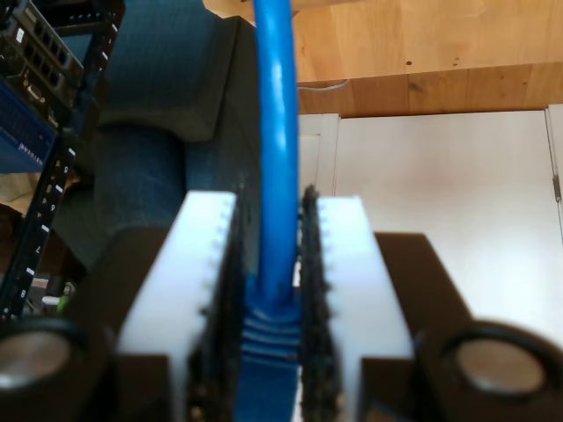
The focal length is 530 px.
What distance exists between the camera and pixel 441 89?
2.039m

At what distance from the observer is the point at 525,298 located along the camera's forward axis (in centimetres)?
168.9

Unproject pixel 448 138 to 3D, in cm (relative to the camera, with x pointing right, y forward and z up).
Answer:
(60.8, 204.4, 26.8)

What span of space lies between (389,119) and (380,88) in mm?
138

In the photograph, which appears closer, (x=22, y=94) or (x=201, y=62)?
(x=22, y=94)

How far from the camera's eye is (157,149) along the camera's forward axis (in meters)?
1.196

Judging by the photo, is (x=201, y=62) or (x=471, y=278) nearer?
(x=201, y=62)

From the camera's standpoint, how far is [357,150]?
2.106m

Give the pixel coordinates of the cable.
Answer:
(275, 149)

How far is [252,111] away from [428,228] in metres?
0.798

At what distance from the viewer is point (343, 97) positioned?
2.155m

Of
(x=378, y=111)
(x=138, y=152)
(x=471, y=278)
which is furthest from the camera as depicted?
(x=378, y=111)

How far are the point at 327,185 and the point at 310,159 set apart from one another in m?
0.146

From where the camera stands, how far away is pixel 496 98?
2.029 meters

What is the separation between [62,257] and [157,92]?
78.88 inches

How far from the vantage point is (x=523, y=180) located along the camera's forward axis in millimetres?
1881

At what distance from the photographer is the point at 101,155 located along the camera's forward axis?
120.6 cm

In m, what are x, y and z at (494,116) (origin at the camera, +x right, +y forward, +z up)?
(0.784, 2.045, 0.351)
